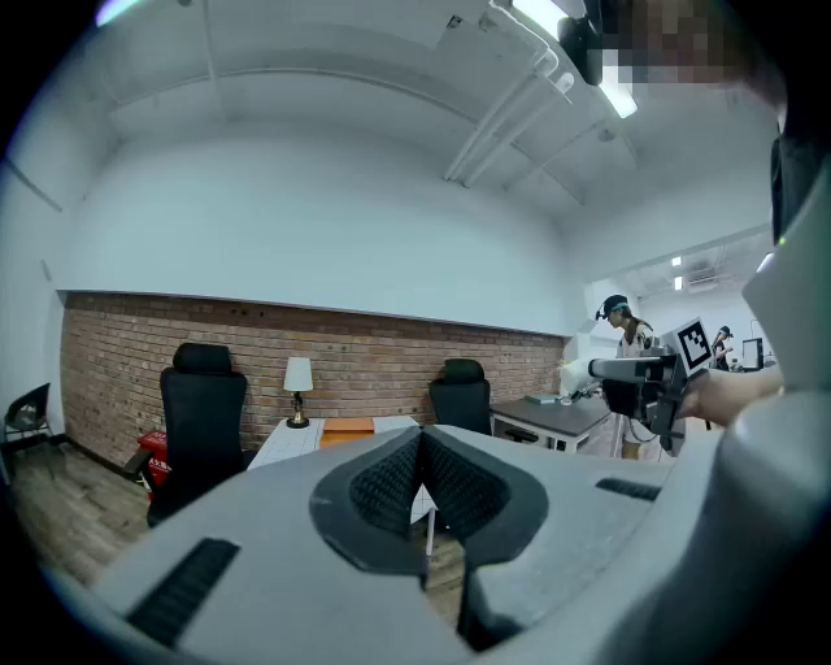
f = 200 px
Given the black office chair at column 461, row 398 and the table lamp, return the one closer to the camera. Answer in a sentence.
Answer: Between the black office chair at column 461, row 398 and the table lamp, the one more in the foreground is the table lamp.
